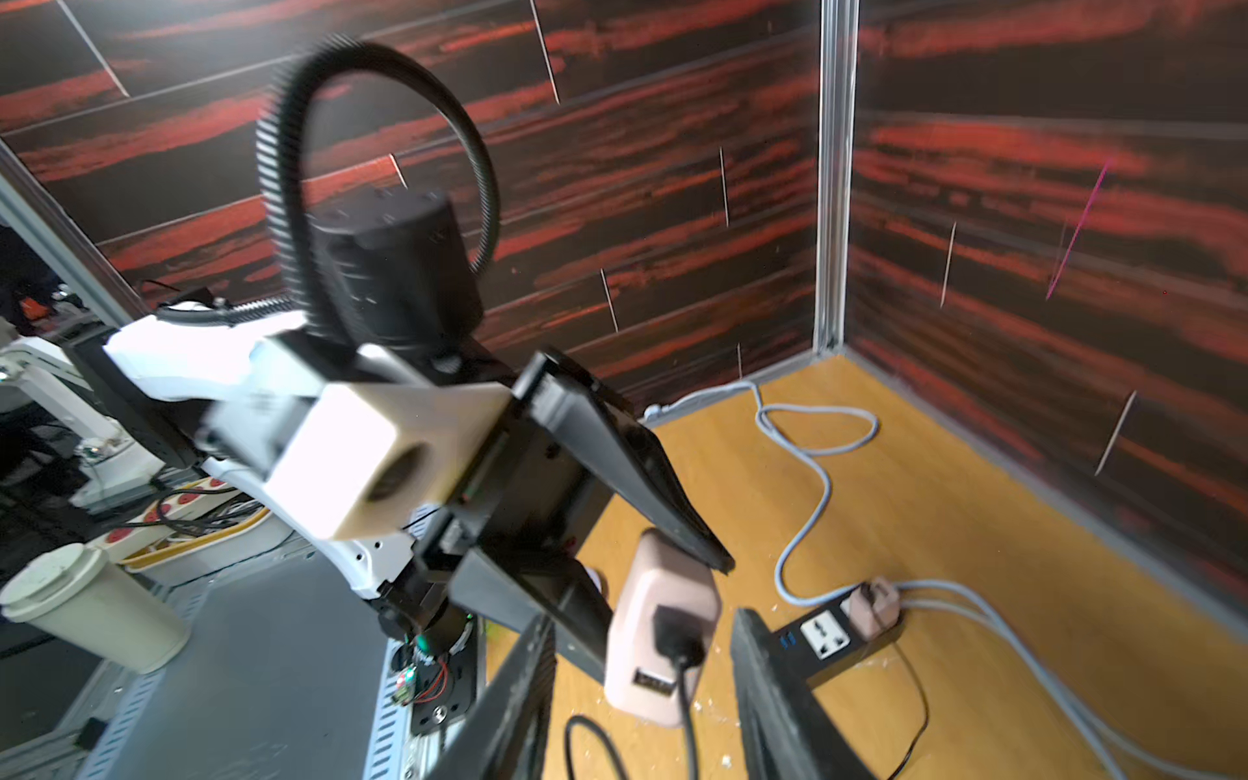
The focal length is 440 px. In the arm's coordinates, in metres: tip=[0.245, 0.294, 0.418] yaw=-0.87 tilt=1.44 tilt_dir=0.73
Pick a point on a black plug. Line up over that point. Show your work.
Black plug: at (676, 638)
Going straight down, the gripper lands at: (670, 727)
Offset right in the picture ≈ 0.005 m
Offset up in the picture ≈ 0.014 m
Picture right, in the arm's axes = (cos(yaw), sin(yaw)) = (cos(-0.87), sin(-0.87)) = (0.645, -0.764)
Picture up, in the arm's axes = (-sin(yaw), cos(yaw)) = (0.764, 0.645)
Move = offset right × picture right + offset up × picture up = 0.005 × (0.645, -0.764) + 0.014 × (0.764, 0.645) = (0.014, 0.005) m
New position = tip + move = (0.245, 0.294) + (0.014, 0.005) = (0.259, 0.299) m
Distance to move = √(0.014² + 0.005²) = 0.015 m
Lined up before moving (within 0.02 m)? 0.015 < 0.02, so yes
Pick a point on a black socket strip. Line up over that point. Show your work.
Black socket strip: at (838, 636)
Going straight down, the gripper lands at: (670, 727)
Offset right in the picture ≈ 0.127 m
Offset up in the picture ≈ 0.181 m
Picture right, in the arm's axes = (cos(yaw), sin(yaw)) = (cos(-0.87), sin(-0.87)) = (0.645, -0.764)
Picture up, in the arm's axes = (-sin(yaw), cos(yaw)) = (0.764, 0.645)
Move = offset right × picture right + offset up × picture up = 0.127 × (0.645, -0.764) + 0.181 × (0.764, 0.645) = (0.220, 0.020) m
New position = tip + move = (0.245, 0.294) + (0.220, 0.020) = (0.465, 0.314) m
Distance to move = √(0.220² + 0.020²) = 0.221 m
Lined up before moving (within 0.02 m)? 0.221 ≥ 0.02, so no
